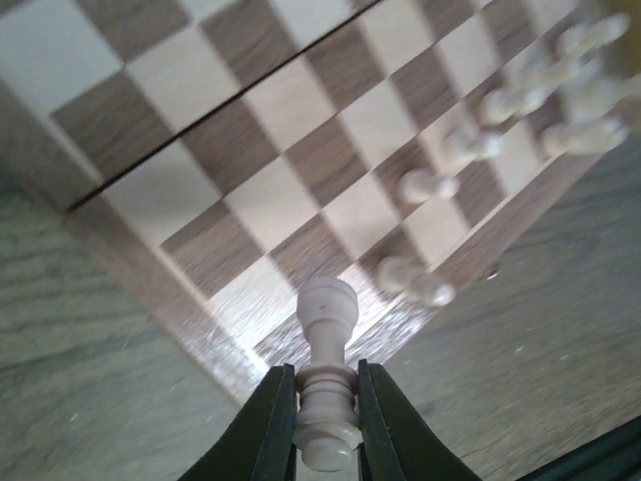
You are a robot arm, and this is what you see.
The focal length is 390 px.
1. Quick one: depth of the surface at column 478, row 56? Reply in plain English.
The surface at column 478, row 56 lies at roughly 19.3 centimetres from the camera.
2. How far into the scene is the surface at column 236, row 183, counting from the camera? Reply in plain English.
From the lens, the surface at column 236, row 183 is about 15.9 centimetres away.
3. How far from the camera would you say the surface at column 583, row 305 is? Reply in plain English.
Seen from the camera, the surface at column 583, row 305 lies at a depth of 28.8 centimetres.
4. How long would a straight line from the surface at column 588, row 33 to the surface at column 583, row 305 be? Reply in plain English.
The surface at column 588, row 33 and the surface at column 583, row 305 sit about 18.6 centimetres from each other.
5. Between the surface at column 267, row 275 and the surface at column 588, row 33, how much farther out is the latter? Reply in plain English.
The camera's distance to the surface at column 588, row 33 is greater than its distance to the surface at column 267, row 275 by 2.9 centimetres.
